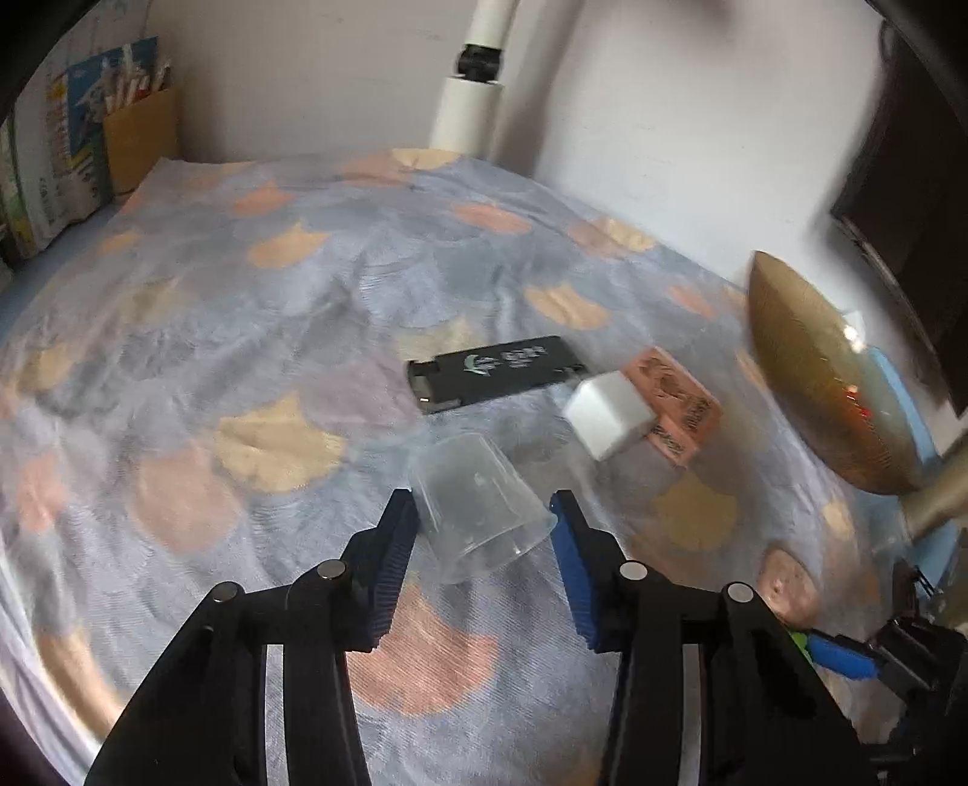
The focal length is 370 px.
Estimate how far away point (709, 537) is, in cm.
14.4
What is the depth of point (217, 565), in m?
0.094
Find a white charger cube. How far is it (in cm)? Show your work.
Pixel: (606, 410)
Opposite edges: (582, 381), (630, 442)
Size in the image = √((630 - 582)² + (442 - 381)²) = 78 px
Actual size ≈ 3.2 cm
Distance from the camera = focal length · actual size / size in the image = 370 · 3.2 / 78 = 15.2 cm
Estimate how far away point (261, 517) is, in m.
0.109
